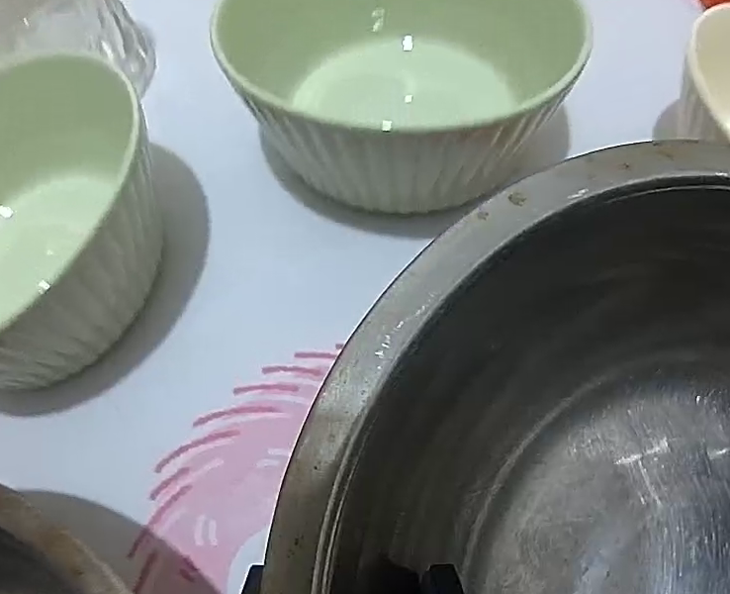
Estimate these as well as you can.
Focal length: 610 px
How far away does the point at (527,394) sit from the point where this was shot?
Approximately 5.2 in.
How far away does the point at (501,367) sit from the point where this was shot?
Approximately 4.9 in.
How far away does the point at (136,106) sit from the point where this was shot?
Approximately 6.5 in.
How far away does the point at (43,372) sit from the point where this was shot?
Approximately 6.8 in.
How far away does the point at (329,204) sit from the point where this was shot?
Approximately 8.5 in.
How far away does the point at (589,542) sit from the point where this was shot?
Approximately 5.2 in.
